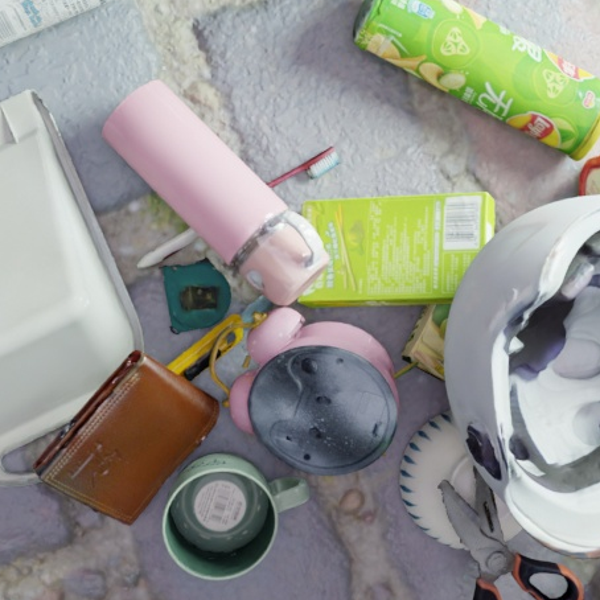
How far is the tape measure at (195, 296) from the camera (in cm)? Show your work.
Edges: (194, 262), (206, 329)
Real span ≈ 5.4 cm
Span in the image = sqrt((206 - 194)^2 + (329 - 262)^2) = 68 px
Focal length ≈ 1210 px
Depth = focal length * real span / span in the image = 1210 * 5.4 / 68 = 96.1 cm
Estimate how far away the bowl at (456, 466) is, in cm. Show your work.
Edges: (433, 416), (509, 540)
Real span ≈ 11.8 cm
Span in the image = sqrt((509 - 433)^2 + (540 - 416)^2) = 145 px
Depth = focal length * real span / span in the image = 1210 * 11.8 / 145 = 98.5 cm
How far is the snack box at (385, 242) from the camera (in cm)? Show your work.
Edges: (300, 211), (495, 202)
Real span ≈ 15.4 cm
Span in the image = sqrt((495 - 300)^2 + (211 - 202)^2) = 195 px
Depth = focal length * real span / span in the image = 1210 * 15.4 / 195 = 95.6 cm
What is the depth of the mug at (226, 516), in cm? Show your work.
Edges: (168, 500), (274, 539)
Real span ≈ 8.7 cm
Span in the image = sqrt((274 - 168)^2 + (539 - 500)^2) = 113 px
Depth = focal length * real span / span in the image = 1210 * 8.7 / 113 = 93.2 cm
